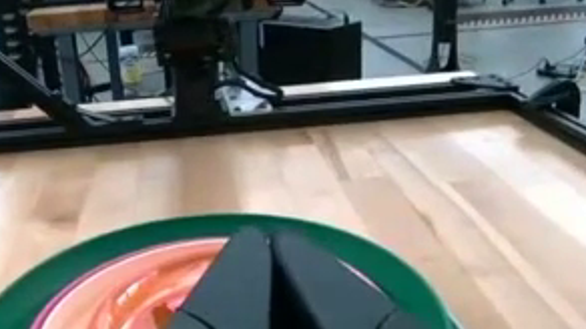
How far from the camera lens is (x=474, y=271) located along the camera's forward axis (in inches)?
18.02

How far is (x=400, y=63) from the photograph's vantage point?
3.774m

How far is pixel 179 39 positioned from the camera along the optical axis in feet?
2.258

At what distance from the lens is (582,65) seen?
4296 mm

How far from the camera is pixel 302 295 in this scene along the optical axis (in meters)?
0.083

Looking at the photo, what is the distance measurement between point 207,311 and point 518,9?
5088 mm

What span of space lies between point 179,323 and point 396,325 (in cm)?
2.4

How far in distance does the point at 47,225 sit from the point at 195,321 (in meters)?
0.501

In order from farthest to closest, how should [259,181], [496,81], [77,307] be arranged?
1. [496,81]
2. [259,181]
3. [77,307]

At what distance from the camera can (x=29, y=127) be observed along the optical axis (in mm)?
755

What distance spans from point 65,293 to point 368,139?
0.439 meters

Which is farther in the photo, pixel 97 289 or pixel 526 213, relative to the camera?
pixel 526 213

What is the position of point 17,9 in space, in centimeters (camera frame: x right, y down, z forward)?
(-82.1, -46.3, 185.2)

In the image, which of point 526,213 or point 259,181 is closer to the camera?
point 526,213

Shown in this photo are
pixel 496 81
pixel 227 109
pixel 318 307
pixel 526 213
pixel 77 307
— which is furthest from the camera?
pixel 496 81

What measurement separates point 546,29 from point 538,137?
456.1cm

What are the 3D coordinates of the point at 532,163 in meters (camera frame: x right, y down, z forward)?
(0.222, -0.001, 0.647)

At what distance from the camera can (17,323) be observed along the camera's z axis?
0.339 metres

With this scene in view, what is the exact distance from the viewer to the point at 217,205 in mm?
563

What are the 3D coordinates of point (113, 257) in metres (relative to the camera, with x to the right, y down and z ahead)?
(-0.115, 0.060, 0.408)

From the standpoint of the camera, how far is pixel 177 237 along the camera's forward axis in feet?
1.420

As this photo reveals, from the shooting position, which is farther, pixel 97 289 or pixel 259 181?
pixel 259 181

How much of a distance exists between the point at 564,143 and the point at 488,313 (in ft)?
1.153
